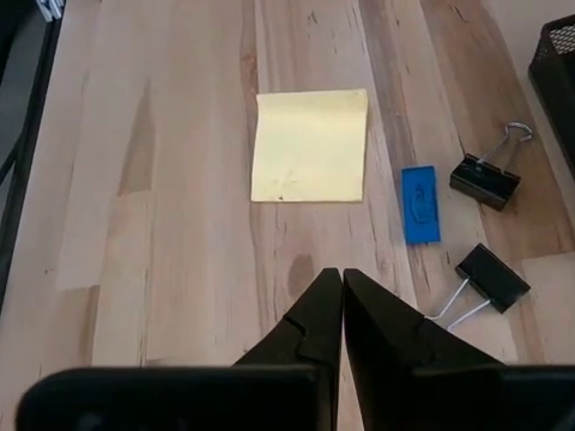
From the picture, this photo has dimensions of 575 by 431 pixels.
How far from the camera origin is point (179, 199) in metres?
0.29

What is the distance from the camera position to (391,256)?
22.5 cm

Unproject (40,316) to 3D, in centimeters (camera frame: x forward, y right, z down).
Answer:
(29.9, -18.5, 7.6)

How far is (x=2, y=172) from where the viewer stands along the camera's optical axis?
0.36 meters

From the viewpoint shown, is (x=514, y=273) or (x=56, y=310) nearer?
(x=514, y=273)

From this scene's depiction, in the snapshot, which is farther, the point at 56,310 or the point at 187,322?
the point at 56,310

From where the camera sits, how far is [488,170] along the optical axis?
8.38 inches

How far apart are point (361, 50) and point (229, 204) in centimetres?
15.0

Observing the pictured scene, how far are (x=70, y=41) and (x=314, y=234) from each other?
36.0cm

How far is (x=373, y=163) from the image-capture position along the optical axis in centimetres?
25.0

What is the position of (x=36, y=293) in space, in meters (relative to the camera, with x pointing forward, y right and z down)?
(0.308, -0.193, 0.060)

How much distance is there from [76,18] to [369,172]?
1.269ft

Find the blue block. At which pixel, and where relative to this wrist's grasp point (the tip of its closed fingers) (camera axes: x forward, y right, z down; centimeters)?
(424, 205), offset (11.4, 6.3, -2.5)

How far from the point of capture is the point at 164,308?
265mm

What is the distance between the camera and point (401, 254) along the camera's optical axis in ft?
0.73

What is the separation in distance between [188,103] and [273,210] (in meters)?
0.13

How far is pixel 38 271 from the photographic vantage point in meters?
0.32
